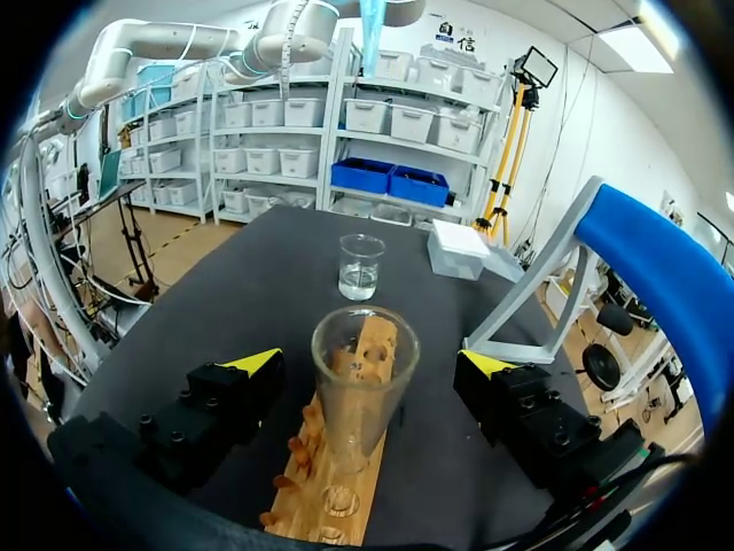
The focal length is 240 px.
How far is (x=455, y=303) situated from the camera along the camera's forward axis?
0.394m

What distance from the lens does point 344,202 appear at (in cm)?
208.8

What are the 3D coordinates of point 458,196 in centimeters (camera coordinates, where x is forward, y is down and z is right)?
(201.7, -64.3, 77.6)

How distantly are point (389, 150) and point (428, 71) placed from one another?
881 mm

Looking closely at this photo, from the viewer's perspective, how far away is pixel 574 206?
183mm

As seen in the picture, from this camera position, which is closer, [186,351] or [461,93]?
[186,351]

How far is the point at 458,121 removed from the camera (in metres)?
1.285

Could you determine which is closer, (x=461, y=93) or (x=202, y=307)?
(x=202, y=307)

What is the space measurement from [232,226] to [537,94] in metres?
2.880

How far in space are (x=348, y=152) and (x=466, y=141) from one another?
1.112 metres

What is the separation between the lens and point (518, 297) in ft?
0.791

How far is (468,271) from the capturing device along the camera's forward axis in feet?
1.483

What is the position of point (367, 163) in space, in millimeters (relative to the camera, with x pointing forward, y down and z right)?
(2034, -940, -39)

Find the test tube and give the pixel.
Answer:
[365,379]

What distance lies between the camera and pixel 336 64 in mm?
1243

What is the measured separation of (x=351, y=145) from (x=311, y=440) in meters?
2.263

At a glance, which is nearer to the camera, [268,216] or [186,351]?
[186,351]

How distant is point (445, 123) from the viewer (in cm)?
132.4
